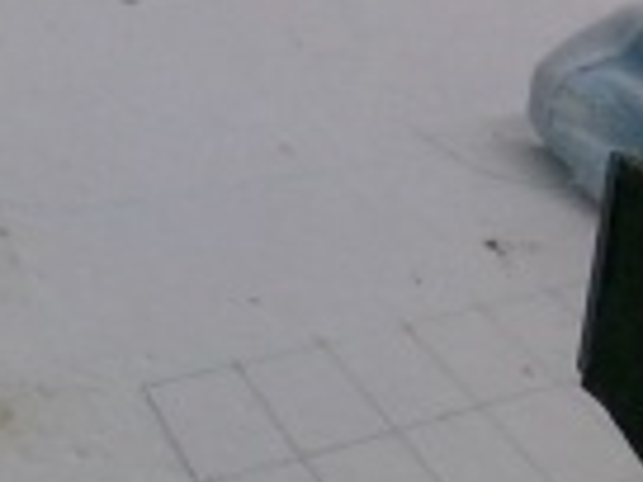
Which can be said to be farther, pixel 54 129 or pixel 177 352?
pixel 54 129

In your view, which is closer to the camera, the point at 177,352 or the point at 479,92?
the point at 177,352

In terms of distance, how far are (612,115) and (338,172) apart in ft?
0.234

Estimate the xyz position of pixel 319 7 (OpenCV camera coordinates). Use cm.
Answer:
(-0.2, -8.3, 36.3)

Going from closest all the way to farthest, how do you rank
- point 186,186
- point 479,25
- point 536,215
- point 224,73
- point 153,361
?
point 153,361 → point 186,186 → point 536,215 → point 224,73 → point 479,25

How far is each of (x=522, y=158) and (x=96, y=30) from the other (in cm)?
13.2

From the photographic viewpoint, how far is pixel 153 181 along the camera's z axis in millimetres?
246

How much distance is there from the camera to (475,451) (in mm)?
194

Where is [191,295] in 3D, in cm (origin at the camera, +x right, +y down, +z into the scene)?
(-2.8, 1.1, 21.3)

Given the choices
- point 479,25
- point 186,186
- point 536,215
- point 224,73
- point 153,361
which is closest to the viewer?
point 153,361

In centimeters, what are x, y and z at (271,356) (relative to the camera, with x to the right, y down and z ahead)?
(-1.0, 2.2, 20.2)

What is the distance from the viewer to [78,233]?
222 mm

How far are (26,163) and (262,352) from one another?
0.266 ft

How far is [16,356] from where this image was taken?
187 millimetres

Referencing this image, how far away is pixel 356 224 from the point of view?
0.248 metres

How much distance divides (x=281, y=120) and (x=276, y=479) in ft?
0.429

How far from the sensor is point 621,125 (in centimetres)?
27.6

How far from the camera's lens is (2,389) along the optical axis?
17.8 centimetres

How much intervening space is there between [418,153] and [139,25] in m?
0.101

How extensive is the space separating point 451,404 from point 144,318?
2.38 inches

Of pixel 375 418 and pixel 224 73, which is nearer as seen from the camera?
pixel 375 418

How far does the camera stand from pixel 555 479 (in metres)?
0.192

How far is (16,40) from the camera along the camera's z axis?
0.296 meters
